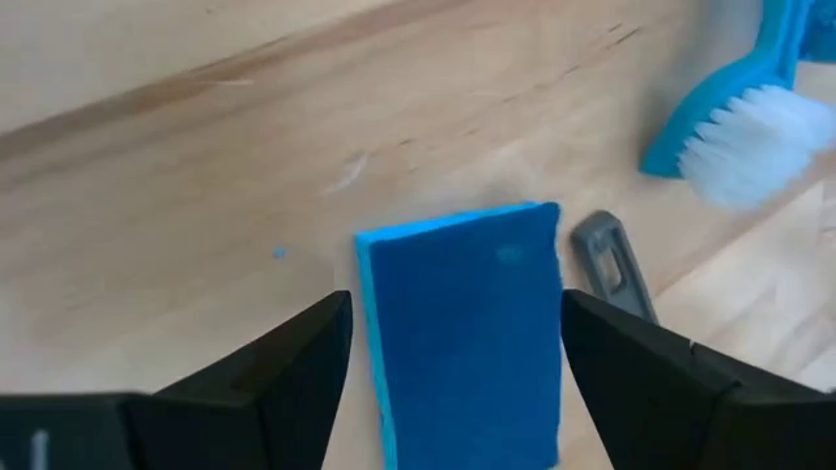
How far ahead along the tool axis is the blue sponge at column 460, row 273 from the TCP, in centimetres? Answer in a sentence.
Projected onto the approach axis, the distance from the fingertips to the blue sponge at column 460, row 273 comes to 1.1 centimetres.

